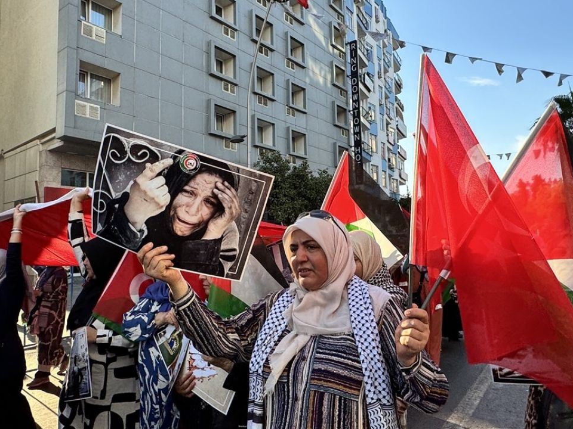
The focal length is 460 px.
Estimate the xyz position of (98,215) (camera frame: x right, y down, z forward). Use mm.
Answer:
(-838, 4, 2080)

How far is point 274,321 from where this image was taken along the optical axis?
202cm

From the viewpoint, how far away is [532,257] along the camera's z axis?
177 centimetres

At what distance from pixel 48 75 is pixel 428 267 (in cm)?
1610

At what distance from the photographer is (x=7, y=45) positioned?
58.4 ft

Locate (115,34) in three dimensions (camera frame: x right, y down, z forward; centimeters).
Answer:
(-575, -606, 1565)

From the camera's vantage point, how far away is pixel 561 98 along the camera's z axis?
625 inches

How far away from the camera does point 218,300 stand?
309cm

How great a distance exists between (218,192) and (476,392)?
186 inches

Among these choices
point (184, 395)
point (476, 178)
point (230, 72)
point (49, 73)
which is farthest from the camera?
point (230, 72)

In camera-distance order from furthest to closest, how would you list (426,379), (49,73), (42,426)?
(49,73) → (42,426) → (426,379)

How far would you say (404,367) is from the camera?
1.61 metres

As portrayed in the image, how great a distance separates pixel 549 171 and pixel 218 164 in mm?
1561

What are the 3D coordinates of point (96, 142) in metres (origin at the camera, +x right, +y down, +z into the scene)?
(-6.07, -2.30, 14.89)

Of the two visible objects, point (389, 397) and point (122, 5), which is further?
point (122, 5)

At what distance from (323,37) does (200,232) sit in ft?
85.8

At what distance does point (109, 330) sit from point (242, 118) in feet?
58.1

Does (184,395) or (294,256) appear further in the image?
(184,395)

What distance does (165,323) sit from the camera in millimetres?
2899

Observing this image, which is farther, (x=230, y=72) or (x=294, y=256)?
(x=230, y=72)

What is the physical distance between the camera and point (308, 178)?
1918 centimetres

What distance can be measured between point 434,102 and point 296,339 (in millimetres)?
1269

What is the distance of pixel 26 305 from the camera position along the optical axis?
4.20 metres
